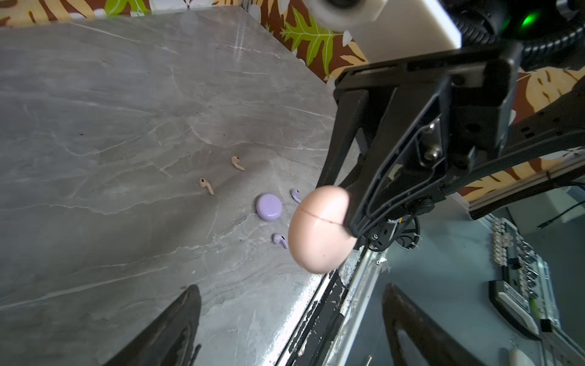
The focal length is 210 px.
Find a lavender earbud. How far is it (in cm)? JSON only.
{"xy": [279, 239], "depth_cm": 36.7}
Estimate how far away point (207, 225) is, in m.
0.339
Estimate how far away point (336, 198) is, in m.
0.113
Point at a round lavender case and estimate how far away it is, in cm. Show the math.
Location: (269, 206)
Endpoints: (269, 193), (269, 220)
Span in the image = 220 - 193 = 27 px
Actual span: about 4.8 cm
Depth = focal length * actual span / span in the image = 210 * 4.8 / 27 = 37.3 cm
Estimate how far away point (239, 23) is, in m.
0.674
